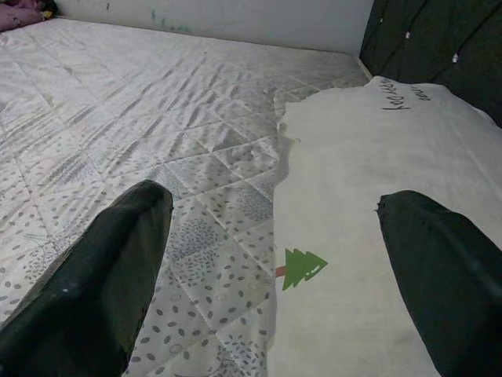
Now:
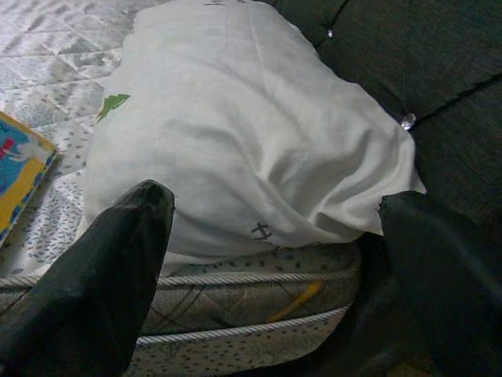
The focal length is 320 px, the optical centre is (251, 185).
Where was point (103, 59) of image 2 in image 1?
[252, 152]
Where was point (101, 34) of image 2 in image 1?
[248, 121]
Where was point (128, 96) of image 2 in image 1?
[324, 263]
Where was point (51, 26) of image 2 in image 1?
[204, 118]
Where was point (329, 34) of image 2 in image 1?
out of view
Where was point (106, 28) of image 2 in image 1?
[251, 114]
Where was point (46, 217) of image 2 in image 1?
out of view
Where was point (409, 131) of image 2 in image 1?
out of view
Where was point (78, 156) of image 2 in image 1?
[240, 293]
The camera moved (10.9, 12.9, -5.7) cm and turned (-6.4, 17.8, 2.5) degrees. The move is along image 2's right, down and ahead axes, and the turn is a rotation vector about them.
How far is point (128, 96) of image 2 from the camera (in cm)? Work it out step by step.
Match in image 1: (324, 263)
Lens distortion: small
Without the rotation = (324, 263) rotated by (6.4, -17.8, -2.5) degrees = (225, 223)
Shift in y = 223 - 96 = 127 px
Pixels from centre = 223 - 185 = 38 px
Depth = (focal length · move down - pixels from centre · move ahead) / shift = (320 · 12.9 - 38 · (-5.7)) / 127 = (4128 - (-216.6)) / 127 = 4344.6 / 127 = 34.2 cm
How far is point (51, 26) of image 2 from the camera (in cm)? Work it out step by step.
Match in image 1: (204, 118)
Lens distortion: small
Without the rotation = (204, 118) rotated by (6.4, -17.8, -2.5) degrees = (86, 75)
Shift in y = 75 - 26 = 49 px
Pixels from centre = 75 - 185 = -110 px
Depth = (focal length · move down - pixels from centre · move ahead) / shift = (320 · 12.9 - (-110) · (-5.7)) / 49 = (4128 - 627) / 49 = 3501 / 49 = 71.4 cm
